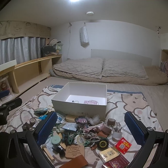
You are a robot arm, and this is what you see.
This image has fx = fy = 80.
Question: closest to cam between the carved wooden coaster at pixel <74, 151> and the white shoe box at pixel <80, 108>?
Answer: The carved wooden coaster

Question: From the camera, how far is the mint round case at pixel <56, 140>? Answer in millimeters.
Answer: 268 millimeters

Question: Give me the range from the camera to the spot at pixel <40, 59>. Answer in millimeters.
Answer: 911 millimeters

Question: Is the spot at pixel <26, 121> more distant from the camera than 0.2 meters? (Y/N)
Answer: Y

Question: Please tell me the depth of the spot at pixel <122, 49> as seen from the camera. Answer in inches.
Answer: 45.0 inches

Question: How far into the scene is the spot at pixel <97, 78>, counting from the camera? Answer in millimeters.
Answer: 999 millimeters

